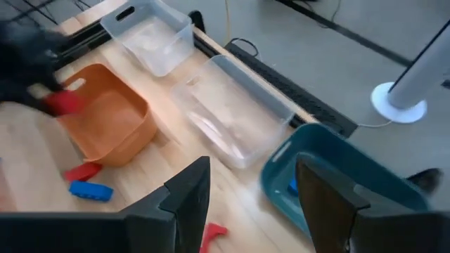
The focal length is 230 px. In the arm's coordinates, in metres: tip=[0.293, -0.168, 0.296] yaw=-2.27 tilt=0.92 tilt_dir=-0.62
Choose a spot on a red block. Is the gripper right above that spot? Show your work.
Red block: pixel (65, 102)
Going straight down, the gripper lands at: (254, 237)
Error right in the image ≈ -0.306 m
Error up in the image ≈ 0.196 m
Image right, in the arm's axes = (cos(yaw), sin(yaw)) = (cos(-2.27), sin(-2.27)) = (-0.644, -0.765)
Image up, in the arm's axes = (-sin(yaw), cos(yaw)) = (0.765, -0.644)
Move = error right × image right + error up × image up = -0.306 × (-0.644, -0.765) + 0.196 × (0.765, -0.644) = (0.347, 0.108) m
New position = tip + move = (0.293, -0.168) + (0.347, 0.108) = (0.640, -0.060) m
Length of the move = √(0.347² + 0.108²) = 0.363 m
Lined up (within 0.02 m)? 0.363 ≥ 0.02, so no
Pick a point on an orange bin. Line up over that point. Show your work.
Orange bin: pixel (113, 128)
Going straight down, the gripper lands at: (254, 237)
Error right in the image ≈ -0.283 m
Error up in the image ≈ 0.208 m
Image right, in the arm's axes = (cos(yaw), sin(yaw)) = (cos(-2.27), sin(-2.27)) = (-0.644, -0.765)
Image up, in the arm's axes = (-sin(yaw), cos(yaw)) = (0.765, -0.644)
Move = error right × image right + error up × image up = -0.283 × (-0.644, -0.765) + 0.208 × (0.765, -0.644) = (0.341, 0.083) m
New position = tip + move = (0.293, -0.168) + (0.341, 0.083) = (0.634, -0.085) m
Length of the move = √(0.341² + 0.083²) = 0.351 m
Lined up to begin with (within 0.02 m)? 0.351 ≥ 0.02, so no
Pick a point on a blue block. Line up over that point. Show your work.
Blue block: pixel (95, 192)
Going straight down, the gripper lands at: (254, 237)
Error right in the image ≈ -0.267 m
Error up in the image ≈ 0.068 m
Image right, in the arm's axes = (cos(yaw), sin(yaw)) = (cos(-2.27), sin(-2.27)) = (-0.644, -0.765)
Image up, in the arm's axes = (-sin(yaw), cos(yaw)) = (0.765, -0.644)
Move = error right × image right + error up × image up = -0.267 × (-0.644, -0.765) + 0.068 × (0.765, -0.644) = (0.224, 0.160) m
New position = tip + move = (0.293, -0.168) + (0.224, 0.160) = (0.517, -0.008) m
Length of the move = √(0.224² + 0.160²) = 0.275 m
Lined up to begin with (within 0.02 m)? 0.275 ≥ 0.02, so no
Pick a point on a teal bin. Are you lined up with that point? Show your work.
Teal bin: pixel (314, 143)
Going straight down, the gripper lands at: (254, 237)
Error right in the image ≈ 0.112 m
Error up in the image ≈ 0.141 m
Image right, in the arm's axes = (cos(yaw), sin(yaw)) = (cos(-2.27), sin(-2.27)) = (-0.644, -0.765)
Image up, in the arm's axes = (-sin(yaw), cos(yaw)) = (0.765, -0.644)
Move = error right × image right + error up × image up = 0.112 × (-0.644, -0.765) + 0.141 × (0.765, -0.644) = (0.036, -0.176) m
New position = tip + move = (0.293, -0.168) + (0.036, -0.176) = (0.329, -0.344) m
Length of the move = √(0.036² + (-0.176)²) = 0.180 m
Lined up (within 0.02 m)? 0.180 ≥ 0.02, so no
